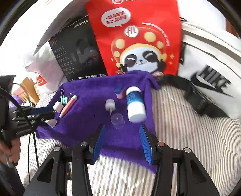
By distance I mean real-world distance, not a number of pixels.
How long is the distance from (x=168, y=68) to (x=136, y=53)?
0.106 meters

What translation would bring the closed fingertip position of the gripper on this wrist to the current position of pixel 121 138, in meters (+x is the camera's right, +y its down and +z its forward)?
(-0.003, 0.034, 0.044)

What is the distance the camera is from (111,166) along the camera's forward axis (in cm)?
14.1

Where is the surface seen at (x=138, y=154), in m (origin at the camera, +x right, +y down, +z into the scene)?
(0.028, 0.092, 0.142)

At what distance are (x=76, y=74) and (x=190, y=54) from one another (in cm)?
40.2

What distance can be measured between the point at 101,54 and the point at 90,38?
66 mm

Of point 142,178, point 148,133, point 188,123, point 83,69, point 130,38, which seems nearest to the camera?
point 148,133

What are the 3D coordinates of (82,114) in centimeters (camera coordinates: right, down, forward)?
(-11.0, 3.3, 23.3)

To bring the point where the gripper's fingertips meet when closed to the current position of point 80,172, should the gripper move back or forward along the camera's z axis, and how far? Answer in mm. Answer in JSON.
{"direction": "back", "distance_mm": 87}

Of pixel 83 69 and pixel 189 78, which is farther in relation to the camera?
pixel 83 69

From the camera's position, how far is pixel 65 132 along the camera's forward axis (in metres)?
0.203

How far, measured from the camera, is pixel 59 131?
207mm

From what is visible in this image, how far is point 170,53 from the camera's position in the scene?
19.8 cm

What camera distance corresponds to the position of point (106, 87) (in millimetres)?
277

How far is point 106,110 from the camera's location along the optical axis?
226 millimetres

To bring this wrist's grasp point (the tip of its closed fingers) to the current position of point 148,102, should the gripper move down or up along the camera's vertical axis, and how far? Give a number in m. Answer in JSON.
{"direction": "up", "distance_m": 0.036}

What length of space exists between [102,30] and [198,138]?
342 millimetres

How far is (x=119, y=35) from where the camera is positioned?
194 mm

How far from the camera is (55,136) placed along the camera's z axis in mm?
197

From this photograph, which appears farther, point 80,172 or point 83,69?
point 83,69

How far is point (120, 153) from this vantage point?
0.151 metres

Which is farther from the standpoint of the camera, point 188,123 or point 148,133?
point 188,123

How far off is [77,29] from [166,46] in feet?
0.855

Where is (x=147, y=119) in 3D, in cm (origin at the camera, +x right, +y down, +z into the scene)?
(4.4, 3.0, 16.0)

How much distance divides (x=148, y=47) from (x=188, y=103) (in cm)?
17.5

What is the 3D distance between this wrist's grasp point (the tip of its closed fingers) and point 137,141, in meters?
0.056

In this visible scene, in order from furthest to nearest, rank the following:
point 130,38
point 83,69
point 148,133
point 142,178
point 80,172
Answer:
point 83,69 > point 130,38 > point 142,178 > point 148,133 > point 80,172
